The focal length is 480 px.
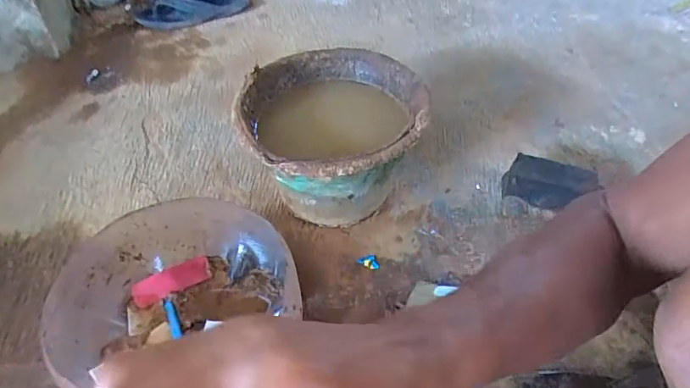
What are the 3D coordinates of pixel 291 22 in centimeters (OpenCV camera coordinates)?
(-12.9, -41.1, 114.9)

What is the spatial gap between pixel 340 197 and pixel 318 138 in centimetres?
14.6

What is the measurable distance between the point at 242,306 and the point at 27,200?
0.416m

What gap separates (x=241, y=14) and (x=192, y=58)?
0.657 feet

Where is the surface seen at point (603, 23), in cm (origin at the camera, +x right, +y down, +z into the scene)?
(57.3, -37.8, 106.1)

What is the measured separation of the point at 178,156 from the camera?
810 millimetres

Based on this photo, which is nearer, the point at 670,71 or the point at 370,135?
the point at 370,135

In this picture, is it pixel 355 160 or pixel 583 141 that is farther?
pixel 583 141

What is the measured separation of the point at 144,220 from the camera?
56.2 cm

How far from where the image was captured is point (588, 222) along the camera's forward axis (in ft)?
1.075

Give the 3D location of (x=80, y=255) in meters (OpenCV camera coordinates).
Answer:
(-0.293, 0.068, 0.531)

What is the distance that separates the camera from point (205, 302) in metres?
0.590

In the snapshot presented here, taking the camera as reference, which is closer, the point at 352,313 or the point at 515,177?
the point at 352,313

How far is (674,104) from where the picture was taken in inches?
33.28

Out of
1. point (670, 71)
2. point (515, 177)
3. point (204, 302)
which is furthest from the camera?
point (670, 71)

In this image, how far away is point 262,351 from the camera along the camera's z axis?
6.39 inches

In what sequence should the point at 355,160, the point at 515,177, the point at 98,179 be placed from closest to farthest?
the point at 355,160 < the point at 515,177 < the point at 98,179

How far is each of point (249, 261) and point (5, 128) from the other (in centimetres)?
60.8

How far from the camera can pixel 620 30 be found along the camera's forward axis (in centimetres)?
103.2

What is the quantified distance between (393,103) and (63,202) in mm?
522

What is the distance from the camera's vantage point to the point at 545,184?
0.683 m

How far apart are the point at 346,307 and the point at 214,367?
452 millimetres

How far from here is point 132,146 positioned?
0.831 meters
